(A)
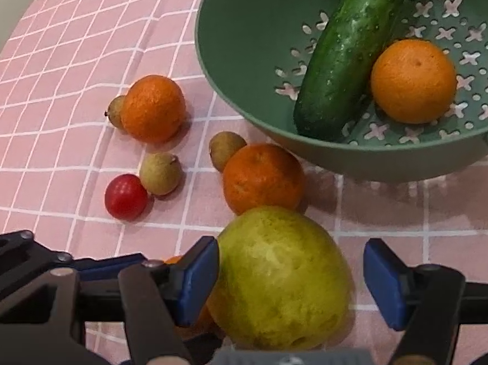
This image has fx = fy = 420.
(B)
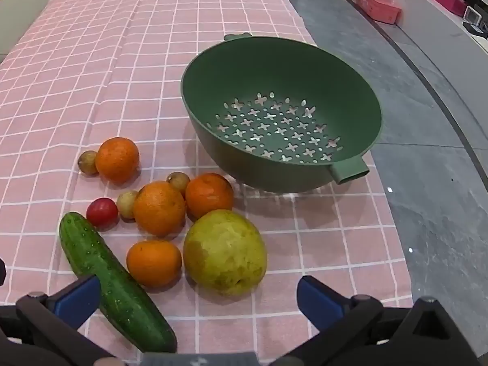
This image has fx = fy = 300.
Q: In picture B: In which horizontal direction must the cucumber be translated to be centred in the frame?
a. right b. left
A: a
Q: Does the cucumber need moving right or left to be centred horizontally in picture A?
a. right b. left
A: b
